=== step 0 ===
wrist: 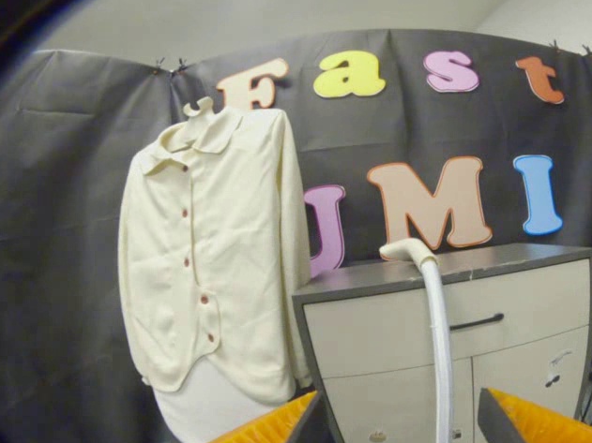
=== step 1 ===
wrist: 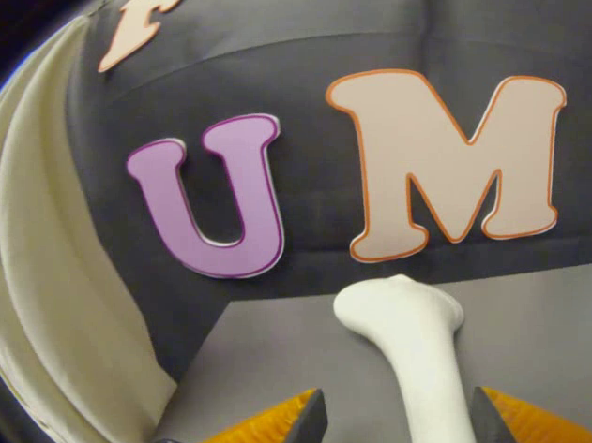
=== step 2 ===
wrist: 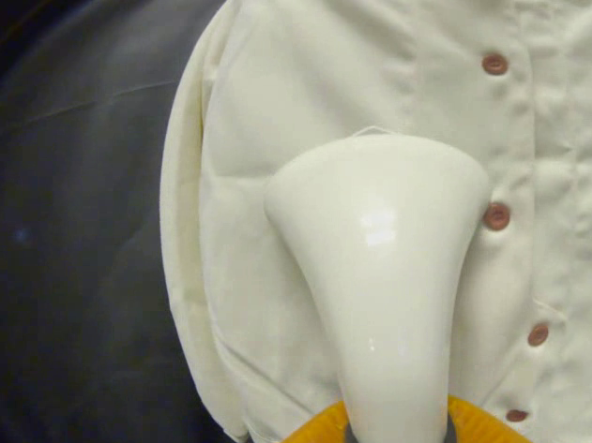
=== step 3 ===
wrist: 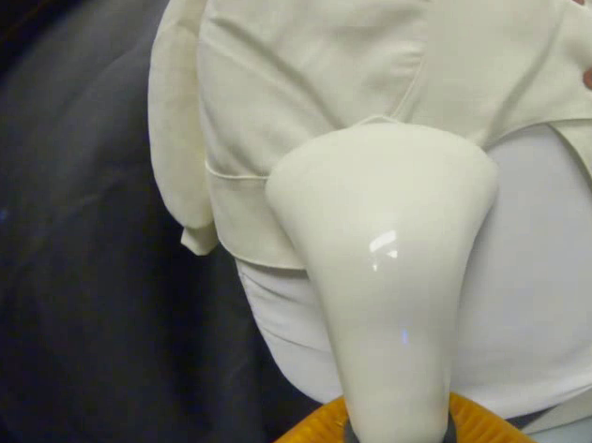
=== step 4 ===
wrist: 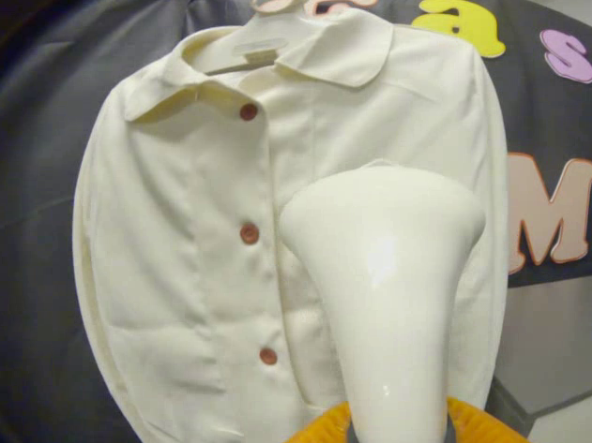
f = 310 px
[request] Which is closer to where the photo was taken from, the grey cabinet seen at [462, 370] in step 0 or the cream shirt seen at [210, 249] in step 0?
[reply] Looks like the grey cabinet.
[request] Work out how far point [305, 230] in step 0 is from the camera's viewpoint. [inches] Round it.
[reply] Somewhere near 22 inches.
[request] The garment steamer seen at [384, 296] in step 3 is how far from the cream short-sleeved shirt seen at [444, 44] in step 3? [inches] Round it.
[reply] It's about 5 inches.
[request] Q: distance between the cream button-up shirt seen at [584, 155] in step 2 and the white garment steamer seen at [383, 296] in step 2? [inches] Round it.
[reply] Straight line: 6 inches.
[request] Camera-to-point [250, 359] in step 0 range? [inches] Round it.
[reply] About 18 inches.
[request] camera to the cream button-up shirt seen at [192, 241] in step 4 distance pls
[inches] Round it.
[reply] Estimated at 9 inches.
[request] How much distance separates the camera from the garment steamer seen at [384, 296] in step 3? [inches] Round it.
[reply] Estimated at 4 inches.
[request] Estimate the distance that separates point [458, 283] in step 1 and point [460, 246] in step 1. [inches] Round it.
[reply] Roughly 6 inches.
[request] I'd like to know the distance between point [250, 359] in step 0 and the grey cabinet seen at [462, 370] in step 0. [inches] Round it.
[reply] Around 14 inches.
